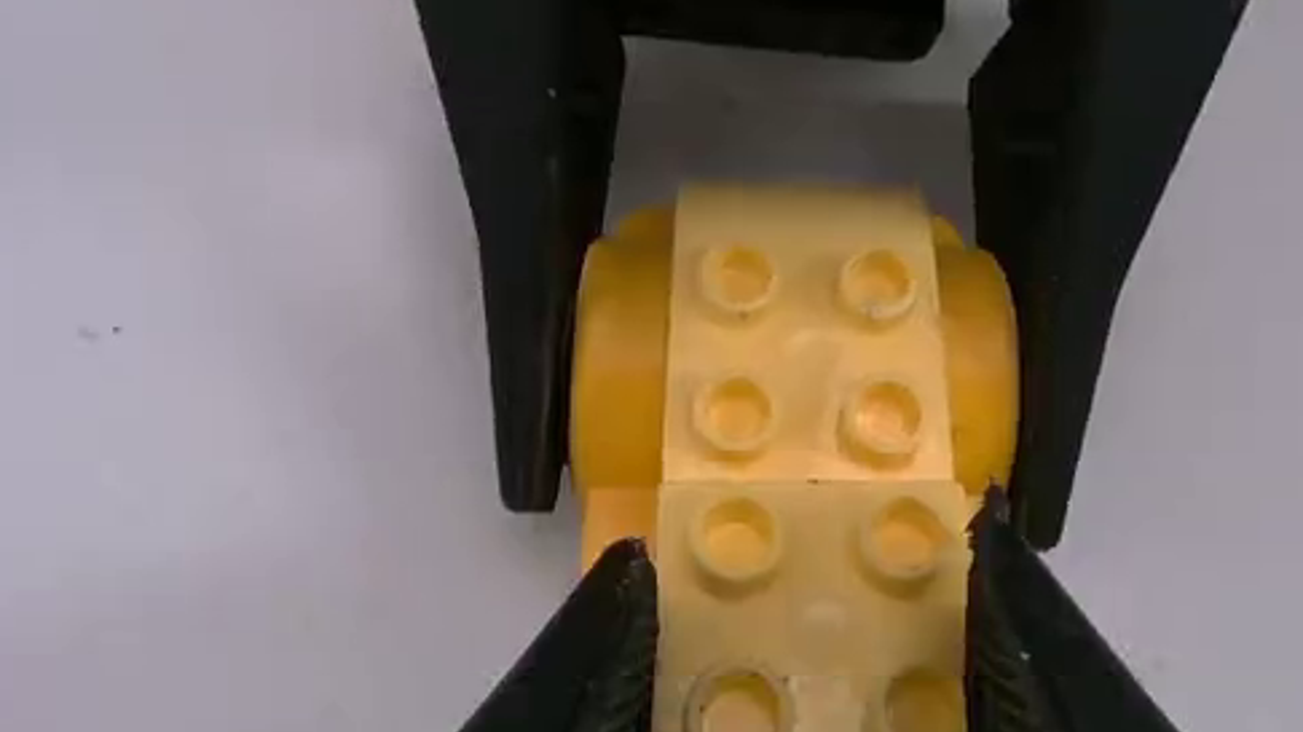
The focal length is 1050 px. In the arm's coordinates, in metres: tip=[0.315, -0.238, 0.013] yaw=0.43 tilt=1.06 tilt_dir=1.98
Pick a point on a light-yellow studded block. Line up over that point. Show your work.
Light-yellow studded block: at (813, 644)
Where the gripper would land: (813, 599)
Gap right in the picture ≈ 0.000 m
Gap up in the picture ≈ -0.004 m
Picture right, in the arm's axes = (cos(yaw), sin(yaw)) = (cos(0.43), sin(0.43)) = (0.909, 0.417)
Picture up, in the arm's axes = (-sin(yaw), cos(yaw)) = (-0.417, 0.909)
Move = gap right × picture right + gap up × picture up = 0.000 × (0.909, 0.417) + (-0.004) × (-0.417, 0.909) = (0.002, -0.004) m
Goal = tip + move = (0.315, -0.238) + (0.002, -0.004) = (0.317, -0.242) m
Distance to move = √(0.002² + (-0.004)²) = 0.004 m
Lined up already (within 0.02 m)? 0.004 < 0.02, so yes
